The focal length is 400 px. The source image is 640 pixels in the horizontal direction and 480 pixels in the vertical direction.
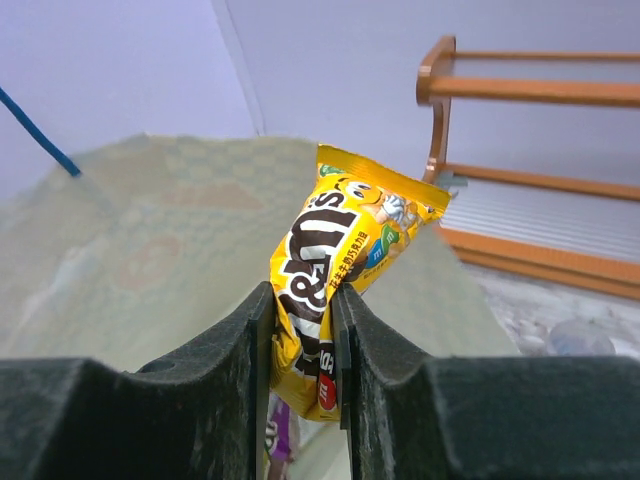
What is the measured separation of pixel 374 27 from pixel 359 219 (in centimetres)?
49.3

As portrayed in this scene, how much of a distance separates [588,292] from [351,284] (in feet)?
1.62

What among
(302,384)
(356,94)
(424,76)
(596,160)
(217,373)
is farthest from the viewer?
(356,94)

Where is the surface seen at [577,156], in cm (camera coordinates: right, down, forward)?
(33.0, -11.0, 50.3)

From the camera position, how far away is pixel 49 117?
51.4 cm

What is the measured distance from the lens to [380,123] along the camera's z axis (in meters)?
0.64

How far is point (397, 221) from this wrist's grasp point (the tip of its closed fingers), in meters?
0.05

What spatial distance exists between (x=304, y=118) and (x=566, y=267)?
519 millimetres

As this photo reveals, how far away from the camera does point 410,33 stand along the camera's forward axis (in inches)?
20.51

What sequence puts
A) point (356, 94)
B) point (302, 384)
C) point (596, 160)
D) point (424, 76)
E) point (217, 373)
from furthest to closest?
point (356, 94) > point (596, 160) > point (424, 76) > point (302, 384) > point (217, 373)

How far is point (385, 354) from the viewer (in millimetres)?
81

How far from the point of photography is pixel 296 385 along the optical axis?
12.6 cm

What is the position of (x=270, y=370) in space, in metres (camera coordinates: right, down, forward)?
(-0.016, 0.041, 0.125)

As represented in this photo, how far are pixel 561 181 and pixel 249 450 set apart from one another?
17.87 inches

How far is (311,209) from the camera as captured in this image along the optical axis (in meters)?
0.15

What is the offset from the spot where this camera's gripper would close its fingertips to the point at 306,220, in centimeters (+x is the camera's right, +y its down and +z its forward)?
(0.1, -2.6, 0.1)

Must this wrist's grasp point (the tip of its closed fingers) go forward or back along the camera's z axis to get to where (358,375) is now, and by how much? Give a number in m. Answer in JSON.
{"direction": "back", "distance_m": 0.085}

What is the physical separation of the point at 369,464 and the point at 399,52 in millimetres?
573

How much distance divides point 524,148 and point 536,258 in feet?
0.81

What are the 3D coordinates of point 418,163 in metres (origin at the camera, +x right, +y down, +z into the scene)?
(0.159, -0.129, 0.647)

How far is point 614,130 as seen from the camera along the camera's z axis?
1.523 feet

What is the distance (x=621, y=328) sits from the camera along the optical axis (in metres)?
0.46

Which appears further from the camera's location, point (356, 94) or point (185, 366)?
point (356, 94)

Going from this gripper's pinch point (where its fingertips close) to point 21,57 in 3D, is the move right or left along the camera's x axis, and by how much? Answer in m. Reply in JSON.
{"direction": "left", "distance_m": 0.359}

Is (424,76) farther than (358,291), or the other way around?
(424,76)

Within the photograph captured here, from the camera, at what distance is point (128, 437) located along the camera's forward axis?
40 millimetres

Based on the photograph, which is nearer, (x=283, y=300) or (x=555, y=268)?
(x=283, y=300)
